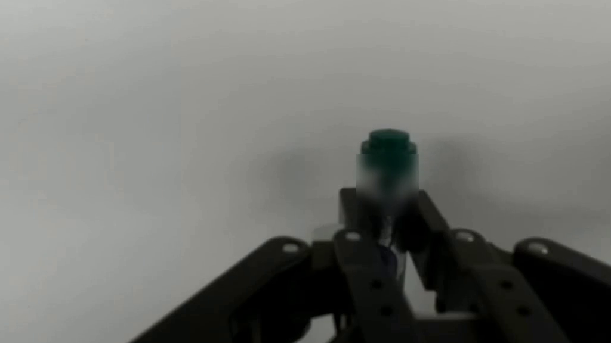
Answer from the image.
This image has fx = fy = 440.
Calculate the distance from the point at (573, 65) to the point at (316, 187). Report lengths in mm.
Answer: 124 mm
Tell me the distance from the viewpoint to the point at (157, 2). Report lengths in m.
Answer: 0.191 m
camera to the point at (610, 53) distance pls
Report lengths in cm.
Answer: 18.6 cm
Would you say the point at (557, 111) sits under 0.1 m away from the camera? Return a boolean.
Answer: false
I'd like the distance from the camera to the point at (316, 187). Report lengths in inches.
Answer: 8.2 in
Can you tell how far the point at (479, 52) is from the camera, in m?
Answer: 0.189 m
